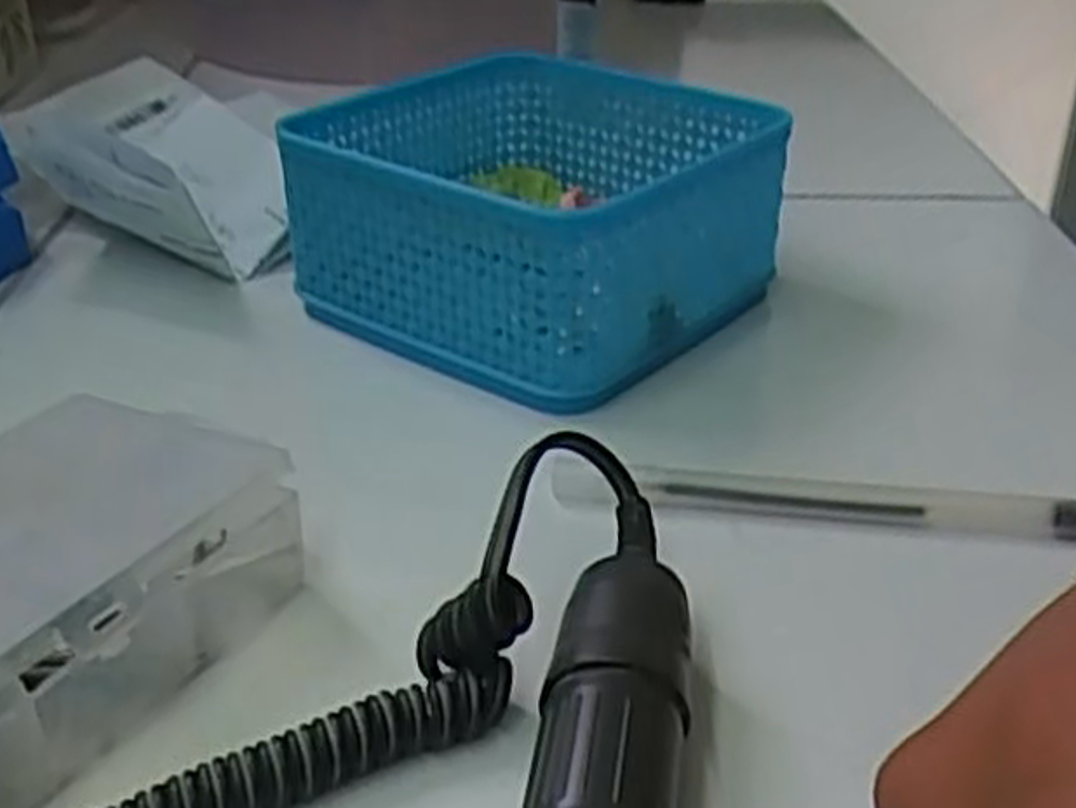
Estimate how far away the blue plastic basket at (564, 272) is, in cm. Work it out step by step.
Endpoints: (288, 233), (778, 233)
Physical size ≈ 16.6 cm
Size in the image = 778 - 288 = 490 px
Focal length ≈ 1240 px
Depth = focal length · physical size / size in the image = 1240 · 16.6 / 490 = 42.0 cm
